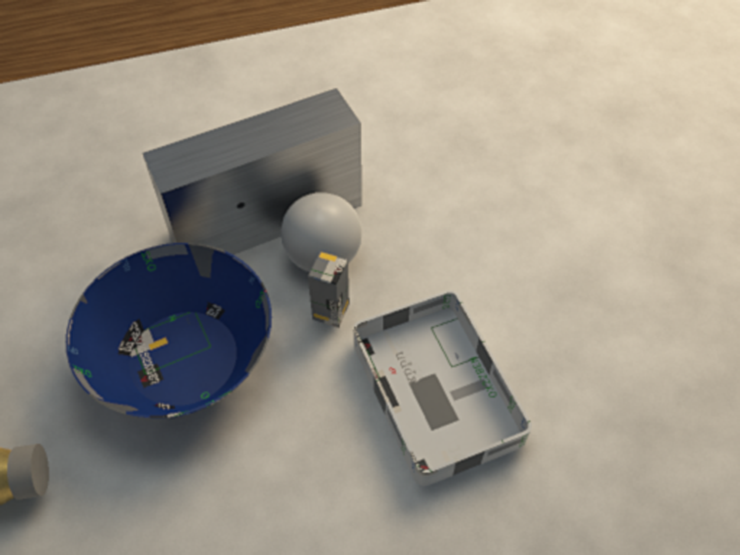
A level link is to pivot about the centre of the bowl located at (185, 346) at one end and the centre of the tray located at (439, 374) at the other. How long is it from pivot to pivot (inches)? 6.7 inches
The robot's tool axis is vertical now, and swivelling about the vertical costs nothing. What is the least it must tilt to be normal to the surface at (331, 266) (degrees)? 0°
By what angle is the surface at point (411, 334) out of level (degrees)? 0°
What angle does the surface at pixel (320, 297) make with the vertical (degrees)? 0°
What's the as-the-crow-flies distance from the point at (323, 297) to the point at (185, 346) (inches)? 3.9 inches
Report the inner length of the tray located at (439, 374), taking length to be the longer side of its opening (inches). 4.3 inches
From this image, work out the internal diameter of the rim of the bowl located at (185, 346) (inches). 4.9 inches
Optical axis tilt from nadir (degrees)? 35°
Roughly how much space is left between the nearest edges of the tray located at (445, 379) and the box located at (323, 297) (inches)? 0.6 inches
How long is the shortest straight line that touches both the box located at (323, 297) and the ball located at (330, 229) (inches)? 0.2 inches
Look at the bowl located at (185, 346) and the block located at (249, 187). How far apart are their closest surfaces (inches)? 0.3 inches
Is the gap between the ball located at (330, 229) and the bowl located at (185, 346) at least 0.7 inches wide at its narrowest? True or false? true
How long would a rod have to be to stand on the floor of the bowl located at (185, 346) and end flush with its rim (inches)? 1.7 inches
